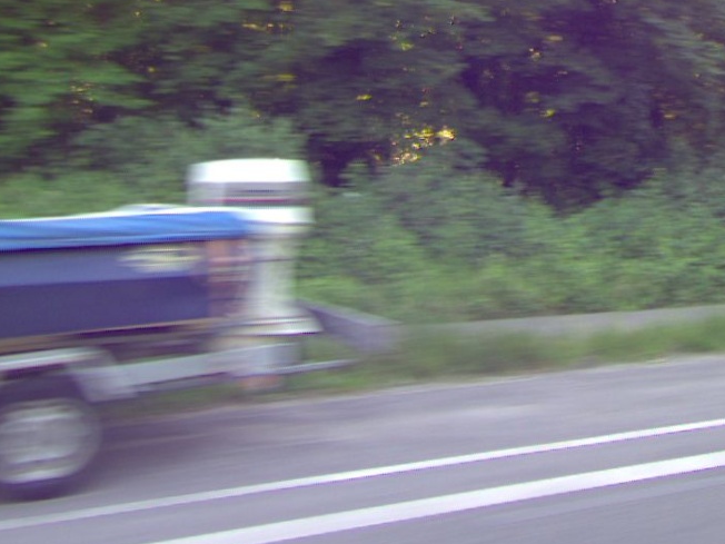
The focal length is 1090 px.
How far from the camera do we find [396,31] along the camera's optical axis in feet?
60.2

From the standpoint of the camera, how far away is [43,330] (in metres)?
6.06

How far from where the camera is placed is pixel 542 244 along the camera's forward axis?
14140mm

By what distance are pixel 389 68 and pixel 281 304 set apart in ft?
31.3

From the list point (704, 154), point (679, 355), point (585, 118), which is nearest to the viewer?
point (679, 355)

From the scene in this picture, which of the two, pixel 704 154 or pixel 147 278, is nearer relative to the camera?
pixel 147 278

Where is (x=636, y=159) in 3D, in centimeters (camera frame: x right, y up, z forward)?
(538, 208, 2095)

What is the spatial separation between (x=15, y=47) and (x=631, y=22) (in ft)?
35.3

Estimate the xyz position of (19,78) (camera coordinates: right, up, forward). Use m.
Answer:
(-4.77, 2.66, 15.98)

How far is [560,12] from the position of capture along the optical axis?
19.0 m

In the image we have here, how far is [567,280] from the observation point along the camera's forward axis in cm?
1330

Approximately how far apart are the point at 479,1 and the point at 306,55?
9.58ft

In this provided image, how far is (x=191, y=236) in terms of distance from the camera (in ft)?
19.3

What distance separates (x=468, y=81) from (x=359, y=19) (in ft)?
18.0

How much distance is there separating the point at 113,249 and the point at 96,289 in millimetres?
209

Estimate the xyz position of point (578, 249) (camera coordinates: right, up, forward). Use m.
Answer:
(2.86, 0.27, 14.27)

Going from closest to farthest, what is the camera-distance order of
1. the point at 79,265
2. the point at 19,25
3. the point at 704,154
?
the point at 79,265, the point at 19,25, the point at 704,154

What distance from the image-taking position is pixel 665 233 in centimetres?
1459

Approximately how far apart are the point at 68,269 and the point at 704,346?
5801 mm

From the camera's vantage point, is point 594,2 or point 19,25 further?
point 594,2

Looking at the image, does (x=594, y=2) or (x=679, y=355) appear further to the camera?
(x=594, y=2)

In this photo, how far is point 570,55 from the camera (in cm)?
1736

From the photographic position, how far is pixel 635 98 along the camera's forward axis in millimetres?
19313
